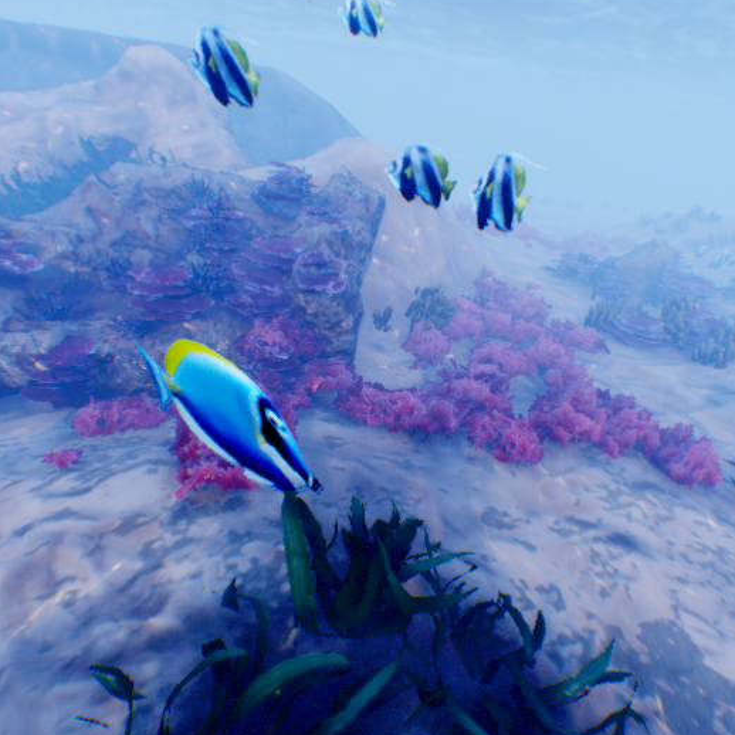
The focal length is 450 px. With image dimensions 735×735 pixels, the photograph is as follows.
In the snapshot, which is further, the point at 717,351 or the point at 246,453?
the point at 717,351

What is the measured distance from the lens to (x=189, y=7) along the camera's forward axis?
139 ft

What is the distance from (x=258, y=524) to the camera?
4.20m

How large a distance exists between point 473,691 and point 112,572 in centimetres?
285

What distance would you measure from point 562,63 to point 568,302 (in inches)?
1714

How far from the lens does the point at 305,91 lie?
22.4 metres

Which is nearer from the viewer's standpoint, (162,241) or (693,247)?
(162,241)

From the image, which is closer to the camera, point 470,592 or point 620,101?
point 470,592

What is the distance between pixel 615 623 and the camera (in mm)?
4196

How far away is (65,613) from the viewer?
3318 millimetres

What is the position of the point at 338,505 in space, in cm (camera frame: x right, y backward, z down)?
(-28, -458, 139)

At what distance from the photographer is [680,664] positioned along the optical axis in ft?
13.0

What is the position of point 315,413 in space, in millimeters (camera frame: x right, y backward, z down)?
(-806, -7255, 731)

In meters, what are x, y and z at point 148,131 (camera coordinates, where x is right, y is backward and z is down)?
(-6.43, -13.63, -6.97)

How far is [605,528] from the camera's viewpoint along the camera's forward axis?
5266 mm

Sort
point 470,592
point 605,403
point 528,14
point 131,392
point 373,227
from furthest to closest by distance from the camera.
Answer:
point 528,14, point 373,227, point 605,403, point 131,392, point 470,592

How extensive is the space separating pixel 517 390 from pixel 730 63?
151ft

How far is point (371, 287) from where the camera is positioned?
1160 cm

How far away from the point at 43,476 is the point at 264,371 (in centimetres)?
300

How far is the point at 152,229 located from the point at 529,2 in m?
31.3

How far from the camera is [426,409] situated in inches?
270

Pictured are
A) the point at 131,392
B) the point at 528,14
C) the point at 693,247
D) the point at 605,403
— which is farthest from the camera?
the point at 528,14

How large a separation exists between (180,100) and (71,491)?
1389cm
